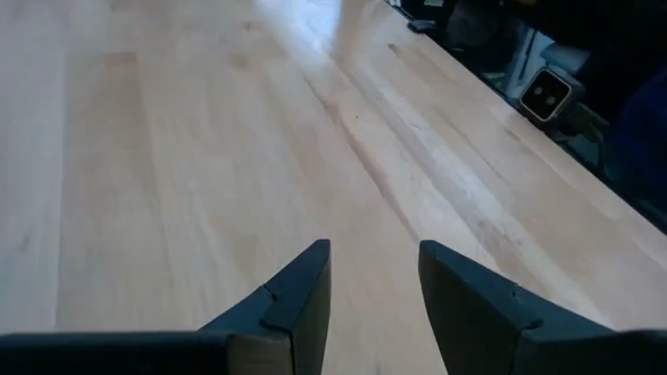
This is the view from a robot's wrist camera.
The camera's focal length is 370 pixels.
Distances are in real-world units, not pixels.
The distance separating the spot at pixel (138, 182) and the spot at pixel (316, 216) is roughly 11 cm.
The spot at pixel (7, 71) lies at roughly 27 cm from the camera.
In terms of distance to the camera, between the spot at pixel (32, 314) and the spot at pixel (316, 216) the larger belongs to the spot at pixel (316, 216).
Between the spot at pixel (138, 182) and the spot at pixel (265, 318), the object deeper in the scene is the spot at pixel (138, 182).
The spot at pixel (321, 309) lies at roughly 8 cm from the camera.
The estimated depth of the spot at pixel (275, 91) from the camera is 33 cm.
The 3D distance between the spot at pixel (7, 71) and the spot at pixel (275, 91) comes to 19 cm.
